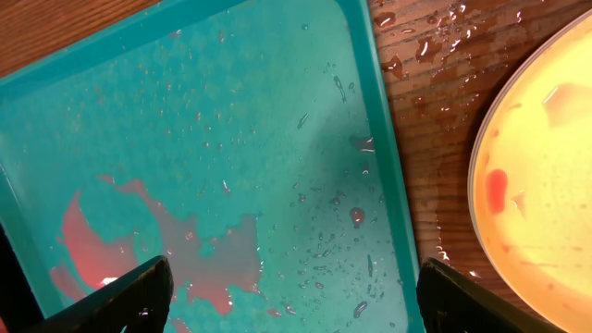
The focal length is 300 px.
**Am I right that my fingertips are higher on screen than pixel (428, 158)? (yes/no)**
No.

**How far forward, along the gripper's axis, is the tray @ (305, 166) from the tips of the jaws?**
11.9 cm.

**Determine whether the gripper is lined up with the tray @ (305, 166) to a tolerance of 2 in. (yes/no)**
Yes.

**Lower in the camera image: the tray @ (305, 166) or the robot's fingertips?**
The robot's fingertips.

